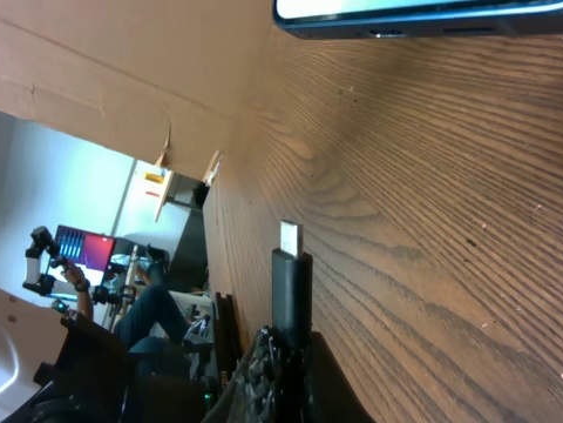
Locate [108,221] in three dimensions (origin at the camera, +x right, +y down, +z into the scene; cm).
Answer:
(-168.1, 9.8, 378.6)

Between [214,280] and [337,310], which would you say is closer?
[337,310]

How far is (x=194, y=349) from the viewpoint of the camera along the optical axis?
383 mm

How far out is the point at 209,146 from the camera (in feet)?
2.620

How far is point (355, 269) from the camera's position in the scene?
24.0 centimetres

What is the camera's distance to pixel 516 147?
156mm

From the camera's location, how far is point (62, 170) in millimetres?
3526

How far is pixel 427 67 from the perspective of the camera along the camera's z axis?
0.231 meters

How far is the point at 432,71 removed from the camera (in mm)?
225

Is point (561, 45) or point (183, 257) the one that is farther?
point (183, 257)

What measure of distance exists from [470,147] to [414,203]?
42mm

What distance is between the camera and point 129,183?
377.5 cm

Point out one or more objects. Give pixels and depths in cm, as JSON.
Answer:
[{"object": "charger connector", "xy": [291, 273], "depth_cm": 8.7}]

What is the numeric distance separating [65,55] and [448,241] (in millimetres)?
726

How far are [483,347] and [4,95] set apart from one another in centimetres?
81.0

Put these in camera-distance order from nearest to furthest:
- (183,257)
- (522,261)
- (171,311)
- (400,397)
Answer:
(522,261), (400,397), (171,311), (183,257)

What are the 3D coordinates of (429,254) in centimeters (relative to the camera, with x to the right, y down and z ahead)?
(7.3, 2.1, 18.4)

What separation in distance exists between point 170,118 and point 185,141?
0.179 ft
